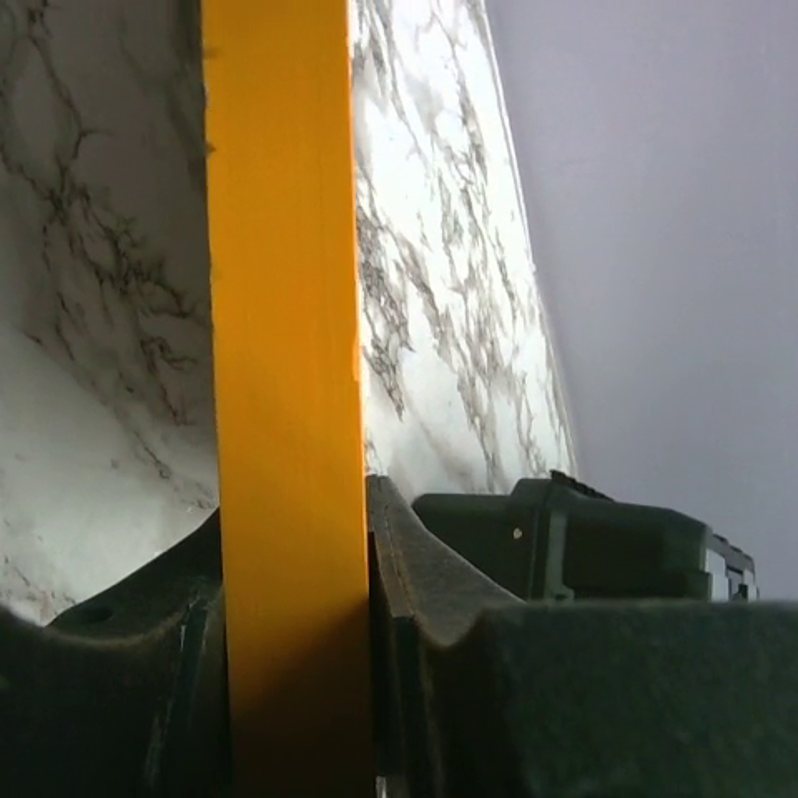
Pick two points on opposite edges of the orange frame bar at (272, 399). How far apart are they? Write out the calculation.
Actual size ≈ 2.0 cm
Edges: (217, 401), (360, 396)
Size in pixels = √((360 - 217)² + (401 - 396)²) = 143 px
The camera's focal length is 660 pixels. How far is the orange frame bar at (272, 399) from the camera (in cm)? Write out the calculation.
Depth = focal length × actual size / size in pixels = 660 × 2.0 / 143 = 9.2 cm
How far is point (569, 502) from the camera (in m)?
0.440
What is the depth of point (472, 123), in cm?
61.5
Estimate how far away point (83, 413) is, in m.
0.288
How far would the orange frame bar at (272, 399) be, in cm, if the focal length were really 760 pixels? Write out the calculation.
Depth = focal length × actual size / size in pixels = 760 × 2.0 / 143 = 10.6 cm
